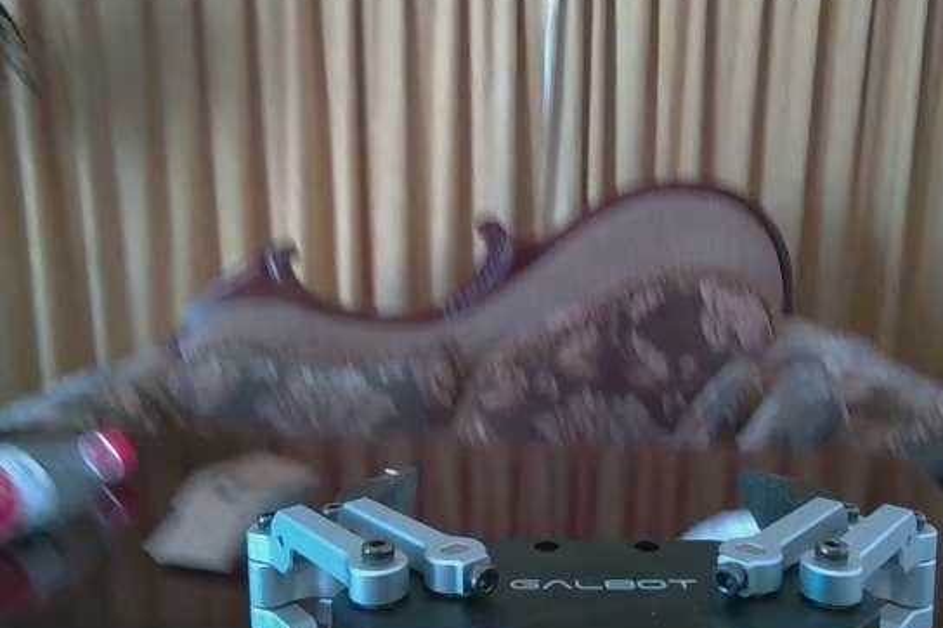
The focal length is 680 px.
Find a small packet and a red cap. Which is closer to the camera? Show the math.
Small packet: at (221, 498), depth ~ 46.6 cm
Red cap: at (106, 450), depth ~ 54.4 cm
Compare the depths: 46.6 < 54.4
Closer: small packet
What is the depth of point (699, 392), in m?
1.526
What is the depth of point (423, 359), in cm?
164.6
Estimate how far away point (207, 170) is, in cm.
232.9
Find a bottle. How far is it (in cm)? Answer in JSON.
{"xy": [56, 477], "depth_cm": 48.7}
